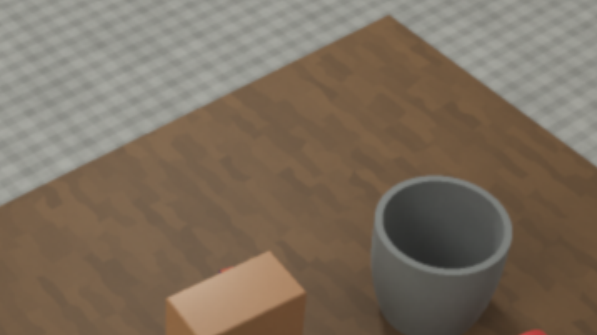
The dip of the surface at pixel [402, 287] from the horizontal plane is 87 deg.
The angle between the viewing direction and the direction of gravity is 46 deg.
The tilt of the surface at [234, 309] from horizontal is 0 deg.
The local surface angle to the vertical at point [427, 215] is 4 deg.
